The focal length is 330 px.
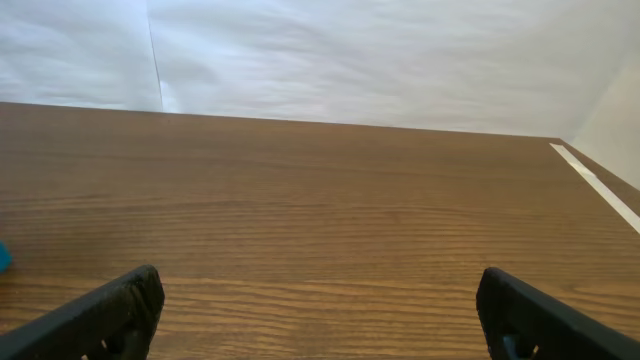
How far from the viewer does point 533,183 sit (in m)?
0.513

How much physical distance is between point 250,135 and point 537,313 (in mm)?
529

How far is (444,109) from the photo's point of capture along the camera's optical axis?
633 millimetres

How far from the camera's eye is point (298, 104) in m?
0.613

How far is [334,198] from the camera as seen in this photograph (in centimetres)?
43.1

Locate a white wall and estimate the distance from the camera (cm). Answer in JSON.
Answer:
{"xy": [380, 60], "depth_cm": 57.3}

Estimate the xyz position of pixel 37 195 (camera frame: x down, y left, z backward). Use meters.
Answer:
(0.014, 0.330, -0.382)

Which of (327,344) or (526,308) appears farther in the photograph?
(327,344)

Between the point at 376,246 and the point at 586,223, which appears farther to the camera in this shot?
the point at 586,223

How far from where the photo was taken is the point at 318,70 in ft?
1.895

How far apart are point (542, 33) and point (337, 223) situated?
502 millimetres

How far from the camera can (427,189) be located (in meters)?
0.470

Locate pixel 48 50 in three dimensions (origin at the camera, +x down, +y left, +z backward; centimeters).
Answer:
(-22.1, 44.8, -54.0)

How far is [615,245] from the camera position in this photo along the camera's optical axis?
1.316ft

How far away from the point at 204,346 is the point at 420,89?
54.3cm

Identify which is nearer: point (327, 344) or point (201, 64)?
point (327, 344)

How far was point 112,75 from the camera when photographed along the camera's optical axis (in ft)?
1.861

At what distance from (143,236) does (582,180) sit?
0.654 m
